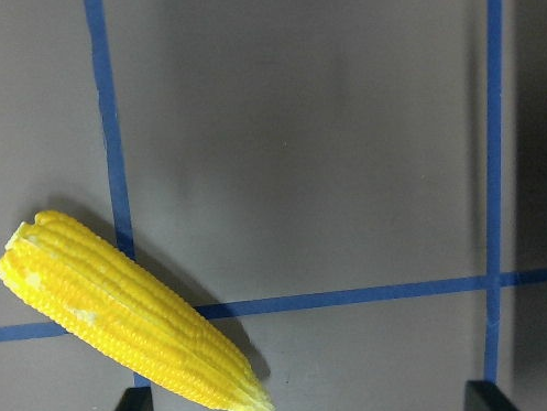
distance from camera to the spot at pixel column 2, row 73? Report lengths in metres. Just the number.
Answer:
0.287
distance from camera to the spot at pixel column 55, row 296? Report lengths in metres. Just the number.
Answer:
0.265
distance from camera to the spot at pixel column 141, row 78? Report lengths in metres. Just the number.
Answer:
0.298
